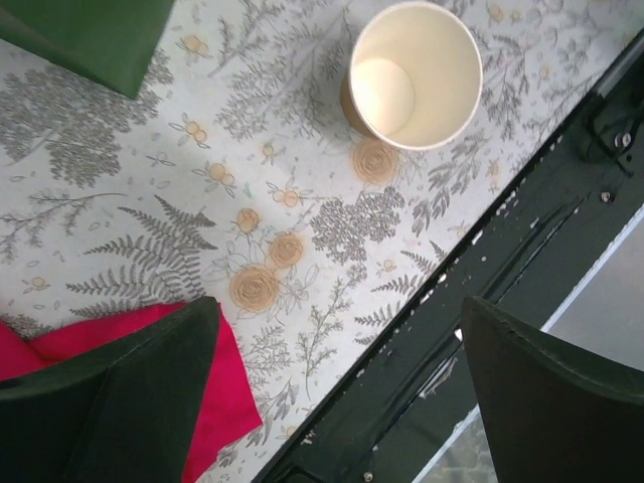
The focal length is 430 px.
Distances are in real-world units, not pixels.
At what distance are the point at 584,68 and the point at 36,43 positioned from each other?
42.5 centimetres

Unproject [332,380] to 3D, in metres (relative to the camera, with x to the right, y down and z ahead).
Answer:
(0.010, 0.125, 0.388)

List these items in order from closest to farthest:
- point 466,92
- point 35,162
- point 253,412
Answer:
point 466,92
point 35,162
point 253,412

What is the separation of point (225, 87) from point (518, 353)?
300mm

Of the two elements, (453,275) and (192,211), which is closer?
(192,211)

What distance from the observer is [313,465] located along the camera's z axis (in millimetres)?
397

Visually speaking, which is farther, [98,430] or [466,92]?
[466,92]

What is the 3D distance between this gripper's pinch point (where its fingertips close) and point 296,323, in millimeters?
232

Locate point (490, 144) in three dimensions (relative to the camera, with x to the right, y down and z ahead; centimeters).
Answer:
(15.0, -8.6, 37.6)

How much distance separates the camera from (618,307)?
0.426 m

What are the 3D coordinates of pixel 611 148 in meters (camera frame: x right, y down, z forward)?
(0.270, -0.087, 0.385)

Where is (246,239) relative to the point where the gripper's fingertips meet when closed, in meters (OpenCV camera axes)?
(-0.068, -0.021, 0.206)

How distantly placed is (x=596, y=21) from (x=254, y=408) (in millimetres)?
457

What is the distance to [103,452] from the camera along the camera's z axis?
80 millimetres

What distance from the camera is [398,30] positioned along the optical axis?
0.291 metres

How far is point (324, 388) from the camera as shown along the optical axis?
38.8 cm

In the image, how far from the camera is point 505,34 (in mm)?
362

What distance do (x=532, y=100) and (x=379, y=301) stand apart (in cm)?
22.6

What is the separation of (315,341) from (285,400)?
0.060 m

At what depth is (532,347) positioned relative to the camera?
0.094 meters

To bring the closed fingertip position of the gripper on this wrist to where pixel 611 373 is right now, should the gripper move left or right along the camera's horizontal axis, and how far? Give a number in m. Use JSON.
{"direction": "right", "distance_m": 0.047}

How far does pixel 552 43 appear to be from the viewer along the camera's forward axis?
1.213 feet

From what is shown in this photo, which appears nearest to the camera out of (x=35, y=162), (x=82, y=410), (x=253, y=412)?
(x=82, y=410)

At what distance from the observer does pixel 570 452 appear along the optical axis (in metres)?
0.076

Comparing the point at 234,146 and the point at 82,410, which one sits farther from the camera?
the point at 234,146

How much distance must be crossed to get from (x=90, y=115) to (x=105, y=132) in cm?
1.5

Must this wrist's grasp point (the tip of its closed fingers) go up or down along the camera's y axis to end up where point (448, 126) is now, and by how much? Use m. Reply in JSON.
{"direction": "up", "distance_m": 0.098}
